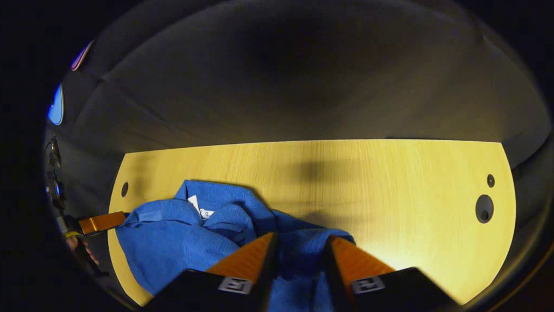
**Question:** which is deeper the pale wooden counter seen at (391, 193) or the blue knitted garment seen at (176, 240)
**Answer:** The blue knitted garment lies farther out.

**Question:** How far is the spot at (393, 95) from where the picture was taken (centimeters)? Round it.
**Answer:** Close to 15 cm.

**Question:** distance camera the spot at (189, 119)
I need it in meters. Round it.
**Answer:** Roughly 0.24 m.

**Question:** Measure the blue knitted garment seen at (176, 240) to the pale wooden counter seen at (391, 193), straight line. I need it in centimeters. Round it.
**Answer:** Looks like 36 cm.

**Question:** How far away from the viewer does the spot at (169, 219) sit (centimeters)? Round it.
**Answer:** The depth is 26 cm.

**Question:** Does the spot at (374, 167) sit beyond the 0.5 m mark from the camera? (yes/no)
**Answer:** no

